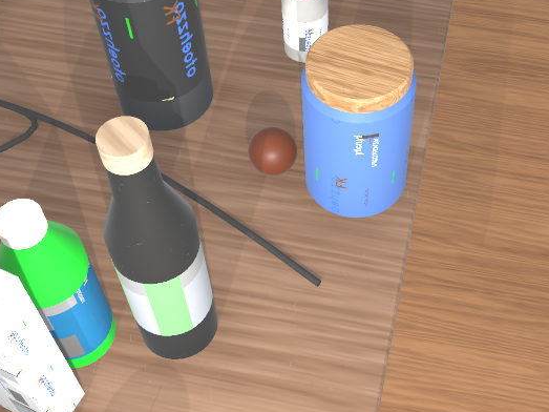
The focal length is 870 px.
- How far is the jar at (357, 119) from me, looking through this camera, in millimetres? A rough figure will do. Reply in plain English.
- 625 millimeters from the camera.
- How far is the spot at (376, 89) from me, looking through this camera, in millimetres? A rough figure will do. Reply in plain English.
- 617 millimeters from the camera.
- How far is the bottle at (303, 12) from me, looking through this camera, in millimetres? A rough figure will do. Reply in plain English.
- 788 millimeters from the camera.
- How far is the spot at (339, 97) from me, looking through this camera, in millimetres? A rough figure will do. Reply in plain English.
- 615 millimeters from the camera.
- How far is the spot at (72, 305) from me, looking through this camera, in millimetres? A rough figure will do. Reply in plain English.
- 605 millimeters from the camera.
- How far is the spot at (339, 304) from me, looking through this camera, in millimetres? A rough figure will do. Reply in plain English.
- 688 millimeters from the camera.
